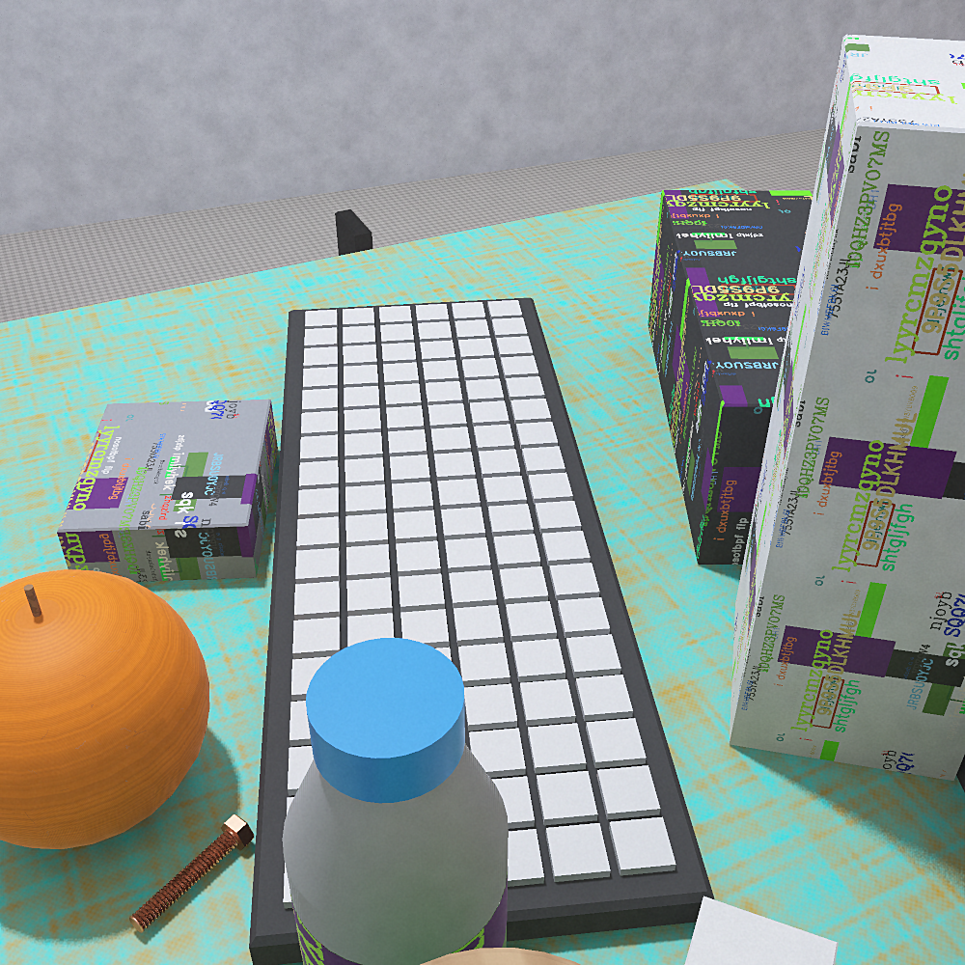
Relative to the camera, pixel (308,601) sits at a depth of 40 cm.
Relative to the camera, the bolt @ (194,871) sits at a depth of 33 cm.
Relative to the camera, the keyboard @ (484,574) sits at a depth of 41 cm.
Relative to the camera, the box @ (174,491) sits at a depth of 44 cm.
Relative to the camera, pixel (49,13) sits at a depth of 228 cm.
Relative to the camera, pixel (782,339) sits at a depth of 43 cm.
